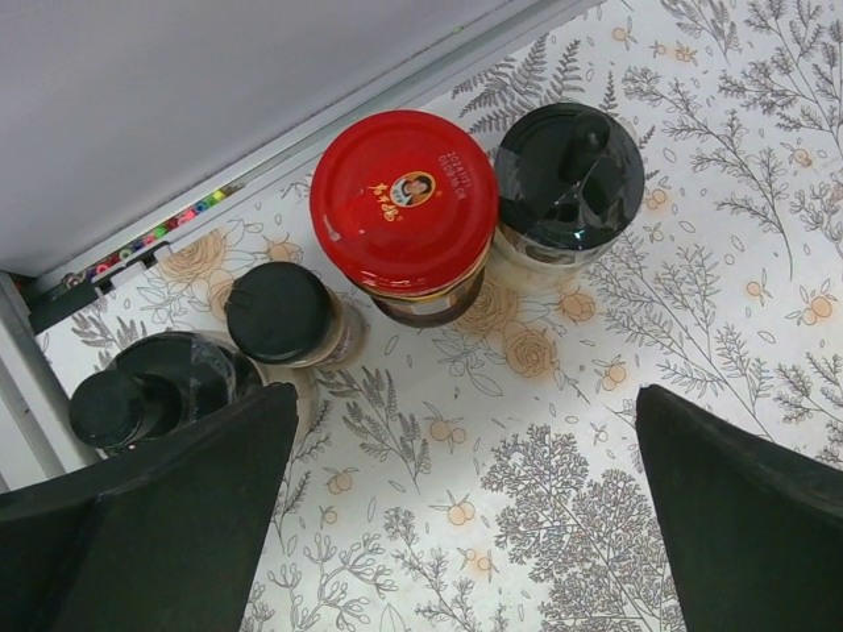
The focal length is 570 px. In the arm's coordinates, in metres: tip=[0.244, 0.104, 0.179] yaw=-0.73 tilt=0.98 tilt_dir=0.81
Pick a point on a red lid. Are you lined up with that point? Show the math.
Red lid: at (402, 184)
Spot straight below the gripper: (460, 389)
Error right in the picture ~ -0.022 m
Error up in the picture ~ 0.071 m
Picture right, in the arm's axes = (cos(yaw), sin(yaw)) = (cos(-0.73), sin(-0.73)) = (0.745, -0.667)
Picture up, in the arm's axes = (-sin(yaw), cos(yaw)) = (0.667, 0.745)
Move = error right * picture right + error up * picture up = -0.022 * (0.745, -0.667) + 0.071 * (0.667, 0.745) = (0.031, 0.068) m
Goal = tip + move = (0.244, 0.104) + (0.031, 0.068) = (0.275, 0.172) m
Length of the move = sqrt(0.031**2 + 0.068**2) = 0.075 m
Lined up (within 0.02 m)? 0.075 >= 0.02, so no
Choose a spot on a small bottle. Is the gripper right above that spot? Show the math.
Small bottle: at (298, 329)
Spot straight below the gripper: (460, 389)
Error right in the picture ~ -0.064 m
Error up in the picture ~ 0.023 m
Picture right, in the arm's axes = (cos(yaw), sin(yaw)) = (cos(-0.73), sin(-0.73)) = (0.745, -0.667)
Picture up, in the arm's axes = (-sin(yaw), cos(yaw)) = (0.667, 0.745)
Move = error right * picture right + error up * picture up = -0.064 * (0.745, -0.667) + 0.023 * (0.667, 0.745) = (-0.032, 0.060) m
Goal = tip + move = (0.244, 0.104) + (-0.032, 0.060) = (0.212, 0.164) m
Length of the move = sqrt((-0.032)**2 + 0.060**2) = 0.068 m
Lined up (within 0.02 m)? 0.068 >= 0.02, so no
